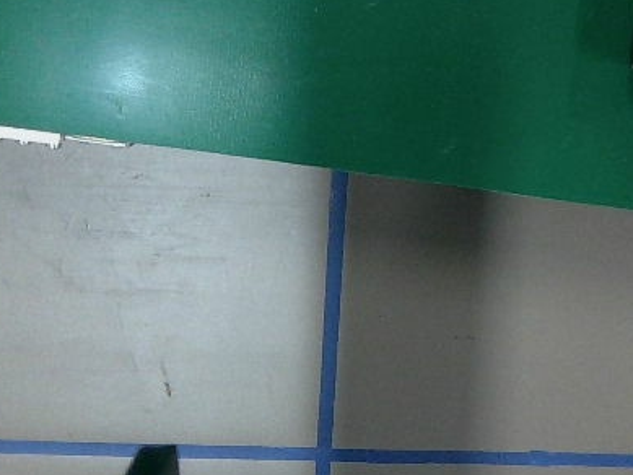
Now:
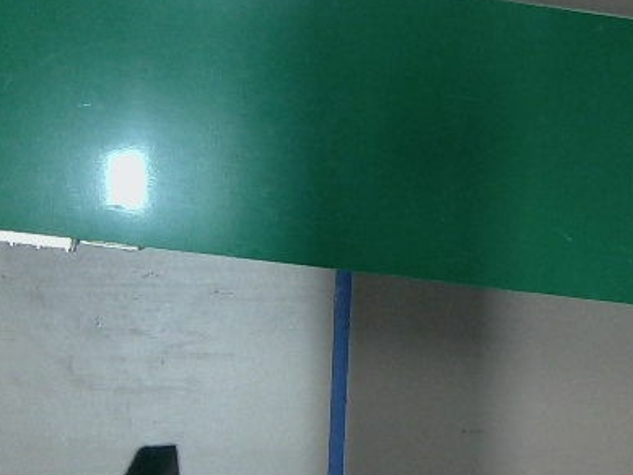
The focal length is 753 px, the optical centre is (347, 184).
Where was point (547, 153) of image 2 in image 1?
[557, 49]
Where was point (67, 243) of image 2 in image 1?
[53, 138]
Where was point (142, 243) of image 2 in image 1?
[132, 139]
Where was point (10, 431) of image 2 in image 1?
[0, 332]
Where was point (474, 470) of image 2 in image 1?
[468, 376]
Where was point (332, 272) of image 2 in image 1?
[329, 173]
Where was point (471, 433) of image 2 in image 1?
[466, 339]
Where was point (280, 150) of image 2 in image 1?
[277, 41]
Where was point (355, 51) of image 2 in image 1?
out of view
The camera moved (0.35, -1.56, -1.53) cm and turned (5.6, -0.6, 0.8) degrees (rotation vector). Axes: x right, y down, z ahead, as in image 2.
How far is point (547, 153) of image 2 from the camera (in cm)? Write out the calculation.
Match in image 1: (557, 49)
Lens distortion: small
With the camera's turn undone = (557, 49) rotated by (-5.6, 0.6, -0.8) degrees = (561, 121)
Parallax in y = 121 - 153 = -32 px
Pixels from centre = 121 - 184 = -63 px
Depth = (focal length · move down - pixels from centre · move ahead) / parallax = (753 · (-1.56) - (-63) · (-1.53)) / (-32) = (-1174.68 - 96.39) / (-32) = -1271.07 / (-32) = 39.7 cm
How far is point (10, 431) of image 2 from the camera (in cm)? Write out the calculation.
Match in image 1: (0, 332)
Lens distortion: small
With the camera's turn undone = (0, 332) rotated by (-5.6, 0.6, -0.8) degrees = (4, 414)
Parallax in y = 414 - 431 = -17 px
Pixels from centre = 414 - 184 = 230 px
Depth = (focal length · move down - pixels from centre · move ahead) / parallax = (753 · (-1.56) - 230 · (-1.53)) / (-17) = (-1174.68 - (-351.9)) / (-17) = -822.78 / (-17) = 48.4 cm
